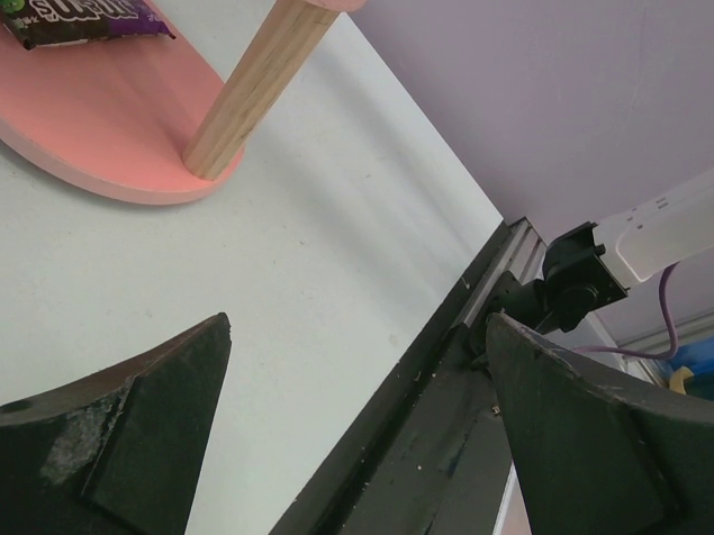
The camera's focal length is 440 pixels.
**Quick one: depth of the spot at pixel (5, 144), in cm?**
26.1

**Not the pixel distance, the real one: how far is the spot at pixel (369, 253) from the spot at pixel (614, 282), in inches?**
9.5

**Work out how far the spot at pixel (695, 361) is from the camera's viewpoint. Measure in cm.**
89.4

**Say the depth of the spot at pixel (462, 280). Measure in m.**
0.547

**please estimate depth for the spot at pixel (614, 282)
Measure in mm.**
423

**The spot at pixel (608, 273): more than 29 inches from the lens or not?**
nope

